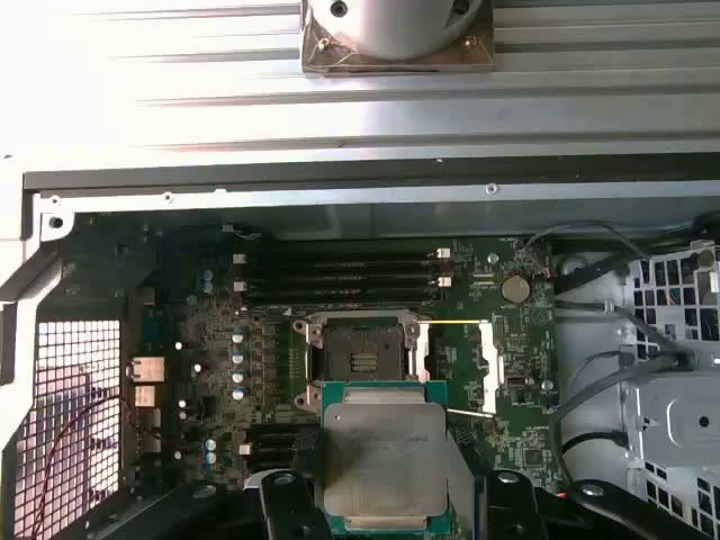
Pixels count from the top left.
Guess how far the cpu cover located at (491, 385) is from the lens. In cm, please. The depth is 32.6 centimeters.
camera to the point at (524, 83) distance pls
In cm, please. It's roughly 36.7 centimeters from the lens.
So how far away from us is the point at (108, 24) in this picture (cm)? Looks like 38.0 centimeters.
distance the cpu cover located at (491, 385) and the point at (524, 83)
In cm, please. The distance is about 24.6 centimeters.
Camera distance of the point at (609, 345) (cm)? I'd estimate 34.2 centimeters.
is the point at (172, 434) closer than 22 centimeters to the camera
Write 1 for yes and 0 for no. 0
